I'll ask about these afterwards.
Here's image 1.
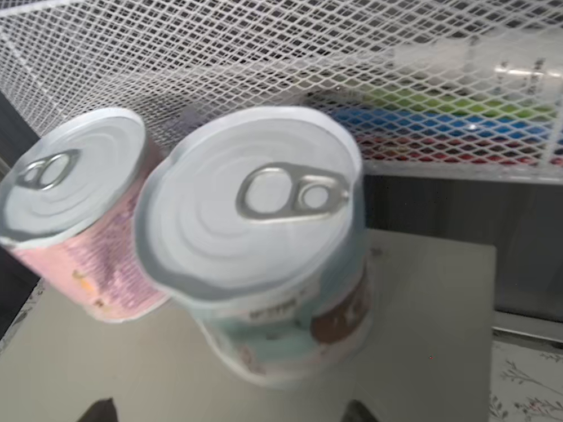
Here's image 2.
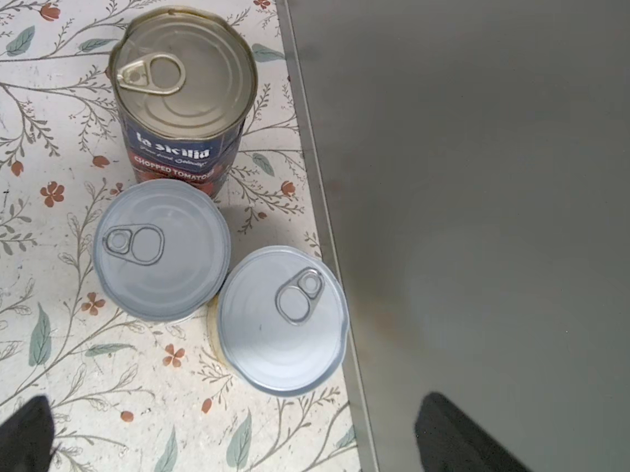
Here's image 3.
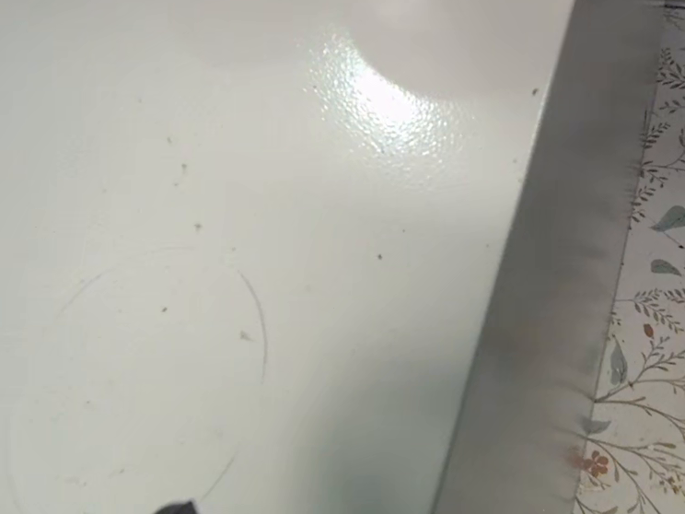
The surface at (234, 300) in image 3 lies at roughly 14.8 cm from the camera.
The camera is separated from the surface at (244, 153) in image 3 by 16.3 cm.
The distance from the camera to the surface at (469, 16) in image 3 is 15.2 cm.
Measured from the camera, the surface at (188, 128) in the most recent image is 17.4 cm away.
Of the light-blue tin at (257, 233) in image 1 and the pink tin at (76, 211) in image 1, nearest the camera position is the light-blue tin.
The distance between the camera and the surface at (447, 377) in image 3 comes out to 12.1 cm.
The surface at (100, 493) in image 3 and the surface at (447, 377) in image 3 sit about 7.4 cm from each other.
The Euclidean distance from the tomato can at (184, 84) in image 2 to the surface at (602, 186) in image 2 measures 16.3 cm.
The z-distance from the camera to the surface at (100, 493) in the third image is 14.3 cm.
